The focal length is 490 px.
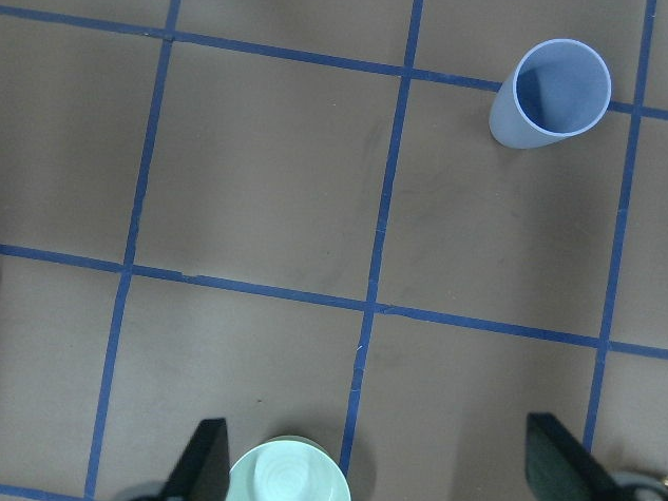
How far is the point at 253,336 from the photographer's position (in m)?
0.486

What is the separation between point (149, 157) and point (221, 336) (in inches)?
7.55

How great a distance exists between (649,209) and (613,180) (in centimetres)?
4.6

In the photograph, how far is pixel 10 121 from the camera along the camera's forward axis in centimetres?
48.9

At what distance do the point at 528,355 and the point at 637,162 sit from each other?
221 mm

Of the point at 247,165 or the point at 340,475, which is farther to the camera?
the point at 247,165

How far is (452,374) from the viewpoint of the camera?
1.589ft

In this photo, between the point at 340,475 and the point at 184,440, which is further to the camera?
the point at 184,440

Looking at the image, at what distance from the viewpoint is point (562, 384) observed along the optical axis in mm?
484

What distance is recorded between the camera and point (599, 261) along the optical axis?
0.484 m

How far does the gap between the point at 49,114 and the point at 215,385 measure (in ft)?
1.040

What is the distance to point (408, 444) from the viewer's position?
0.484 m

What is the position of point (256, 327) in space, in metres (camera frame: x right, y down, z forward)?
(-0.076, 0.076, 0.486)

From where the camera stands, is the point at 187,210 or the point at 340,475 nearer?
the point at 340,475

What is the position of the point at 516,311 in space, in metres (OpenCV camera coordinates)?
(0.181, 0.061, 0.484)

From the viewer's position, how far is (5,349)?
0.485 metres

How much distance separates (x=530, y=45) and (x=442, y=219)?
19.4 centimetres

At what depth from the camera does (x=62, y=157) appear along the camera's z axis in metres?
0.488

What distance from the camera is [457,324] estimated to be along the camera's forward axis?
48.4cm

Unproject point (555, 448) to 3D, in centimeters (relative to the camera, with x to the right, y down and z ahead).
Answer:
(5.7, 5.1, 12.4)

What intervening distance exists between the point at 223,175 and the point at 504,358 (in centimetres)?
33.3
